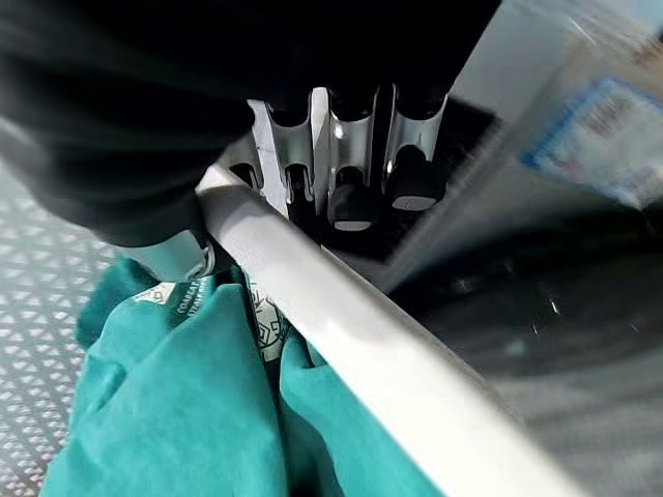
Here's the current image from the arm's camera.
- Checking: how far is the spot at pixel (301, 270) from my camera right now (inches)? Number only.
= 3.2
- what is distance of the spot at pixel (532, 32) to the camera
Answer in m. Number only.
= 0.149
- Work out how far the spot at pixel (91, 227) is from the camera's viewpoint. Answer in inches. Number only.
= 2.6
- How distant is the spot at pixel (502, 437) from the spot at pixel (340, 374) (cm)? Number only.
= 3.4
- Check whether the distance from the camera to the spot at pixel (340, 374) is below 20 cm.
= Yes.
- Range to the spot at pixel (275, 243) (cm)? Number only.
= 8.5
